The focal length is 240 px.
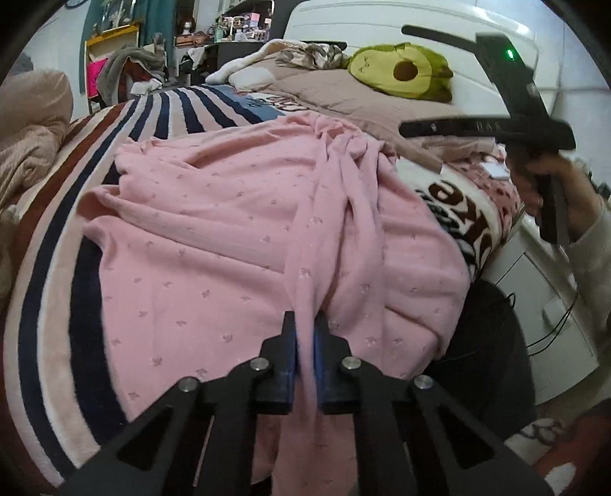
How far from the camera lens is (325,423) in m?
0.091

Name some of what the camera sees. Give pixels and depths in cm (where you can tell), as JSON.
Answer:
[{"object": "pink garment", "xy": [236, 236], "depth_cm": 14.5}, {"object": "striped bed", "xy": [45, 289]}]

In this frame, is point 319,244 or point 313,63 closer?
point 319,244

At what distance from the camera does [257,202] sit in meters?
0.179

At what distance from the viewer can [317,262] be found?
0.129 meters

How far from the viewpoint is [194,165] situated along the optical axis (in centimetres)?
23.0

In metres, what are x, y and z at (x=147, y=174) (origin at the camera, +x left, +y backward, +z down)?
(0.141, -0.168, -0.075)

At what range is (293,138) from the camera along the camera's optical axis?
12.64 inches

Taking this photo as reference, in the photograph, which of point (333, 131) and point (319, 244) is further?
point (333, 131)

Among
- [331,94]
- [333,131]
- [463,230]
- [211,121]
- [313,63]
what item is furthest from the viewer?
[313,63]

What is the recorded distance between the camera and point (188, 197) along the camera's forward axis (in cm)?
17.1

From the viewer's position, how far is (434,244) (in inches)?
6.88

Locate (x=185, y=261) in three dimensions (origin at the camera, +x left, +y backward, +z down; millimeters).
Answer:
(76, -136, 3)

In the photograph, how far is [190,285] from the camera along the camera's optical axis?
0.422 ft

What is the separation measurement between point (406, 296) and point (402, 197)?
114mm

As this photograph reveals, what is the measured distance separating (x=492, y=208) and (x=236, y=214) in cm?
39.4

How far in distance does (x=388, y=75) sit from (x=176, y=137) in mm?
636

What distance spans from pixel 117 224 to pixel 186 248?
0.072 m
